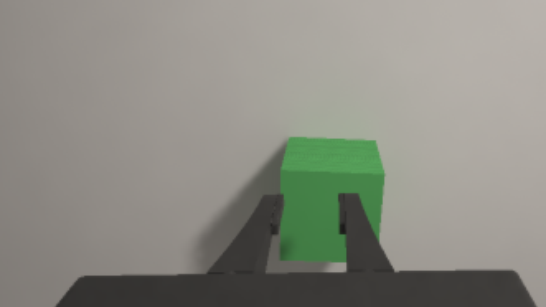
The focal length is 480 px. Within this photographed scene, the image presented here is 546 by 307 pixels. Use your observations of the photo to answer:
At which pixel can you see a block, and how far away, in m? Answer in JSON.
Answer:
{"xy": [317, 193], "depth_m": 0.200}

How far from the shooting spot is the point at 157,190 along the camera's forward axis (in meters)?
0.256

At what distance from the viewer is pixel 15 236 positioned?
0.902ft

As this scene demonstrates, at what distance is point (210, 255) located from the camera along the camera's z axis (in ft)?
0.875

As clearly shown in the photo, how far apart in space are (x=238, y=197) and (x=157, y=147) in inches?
1.84

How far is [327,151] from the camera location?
0.219 meters

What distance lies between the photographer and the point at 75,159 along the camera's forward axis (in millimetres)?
255

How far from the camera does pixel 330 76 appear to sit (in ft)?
0.738

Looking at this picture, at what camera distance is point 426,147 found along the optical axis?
0.231 meters

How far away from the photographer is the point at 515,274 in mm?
108

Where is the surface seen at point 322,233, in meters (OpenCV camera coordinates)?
(0.022, 0.034, 0.206)

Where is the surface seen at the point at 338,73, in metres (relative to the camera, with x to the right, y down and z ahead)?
(0.032, -0.038, 0.224)
